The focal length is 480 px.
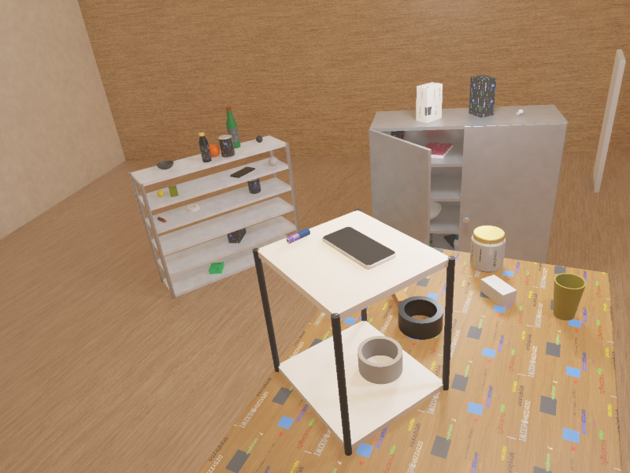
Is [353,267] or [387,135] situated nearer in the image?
[353,267]

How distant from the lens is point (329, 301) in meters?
0.75

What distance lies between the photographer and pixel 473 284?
1.27 metres

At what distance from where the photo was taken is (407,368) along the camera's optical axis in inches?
39.79

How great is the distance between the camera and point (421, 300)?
1160mm

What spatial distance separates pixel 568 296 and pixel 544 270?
230 mm

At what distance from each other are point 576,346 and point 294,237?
2.177 ft

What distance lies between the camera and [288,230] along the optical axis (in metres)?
2.98

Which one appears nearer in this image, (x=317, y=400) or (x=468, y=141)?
(x=317, y=400)

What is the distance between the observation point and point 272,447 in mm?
889

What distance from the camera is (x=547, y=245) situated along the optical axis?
2251 mm

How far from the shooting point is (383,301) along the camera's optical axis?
1246mm

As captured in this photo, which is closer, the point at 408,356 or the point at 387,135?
the point at 408,356

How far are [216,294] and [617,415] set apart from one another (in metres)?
2.14

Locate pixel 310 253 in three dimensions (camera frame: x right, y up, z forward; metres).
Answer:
(-0.008, -0.031, 0.884)

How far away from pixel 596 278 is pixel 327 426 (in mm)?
822

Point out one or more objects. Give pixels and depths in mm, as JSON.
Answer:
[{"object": "cup", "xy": [567, 296], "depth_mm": 1075}, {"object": "jar", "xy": [487, 248], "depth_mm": 1274}, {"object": "phone", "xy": [359, 247], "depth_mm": 868}]

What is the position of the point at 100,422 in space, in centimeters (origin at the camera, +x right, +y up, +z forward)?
(-88.6, -76.6, 197.0)
